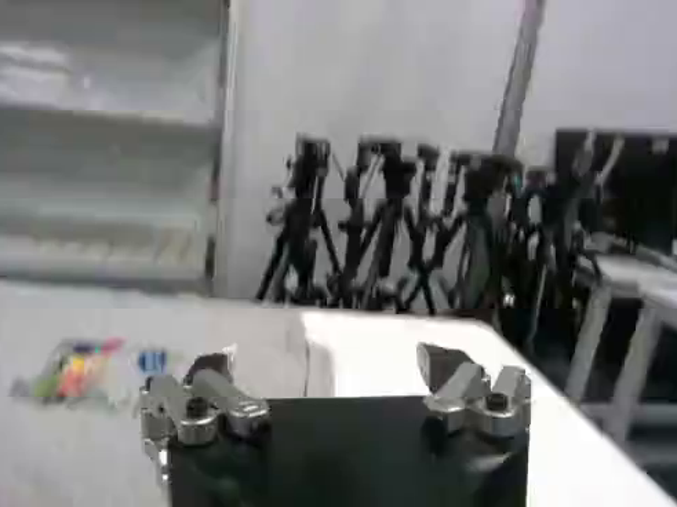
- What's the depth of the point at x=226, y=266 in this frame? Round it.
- 5 ft
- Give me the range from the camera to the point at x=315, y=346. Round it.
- 2 ft
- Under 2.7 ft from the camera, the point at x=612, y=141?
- No
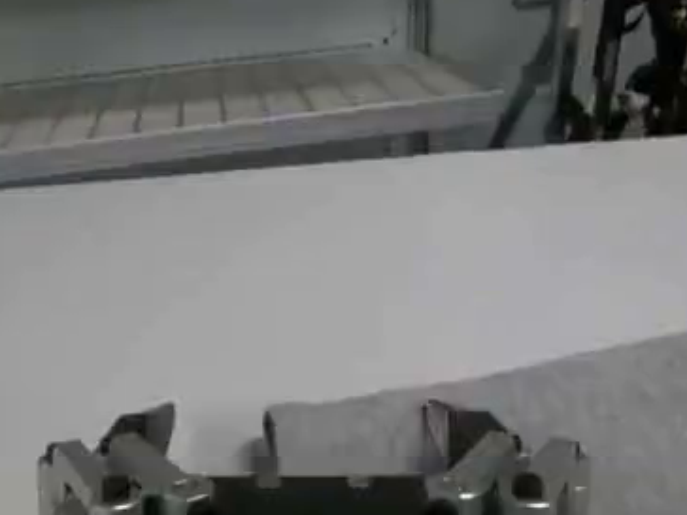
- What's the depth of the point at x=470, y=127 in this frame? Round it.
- 3 ft
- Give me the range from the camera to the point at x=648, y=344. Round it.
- 1 ft
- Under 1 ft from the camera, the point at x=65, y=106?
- No
